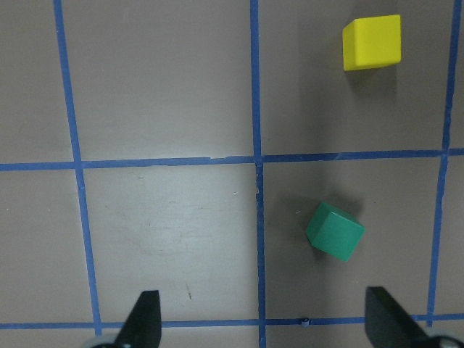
In the wrist camera view, aligning the jaws with the yellow cube @ x=371, y=38 takes a move of 135 mm right and 182 mm up.
The separation between the fingertips and the green cube @ x=334, y=231 measures 270 mm.
Looking down the gripper's axis, the fingertips are behind the yellow cube @ x=371, y=38 by 228 mm.
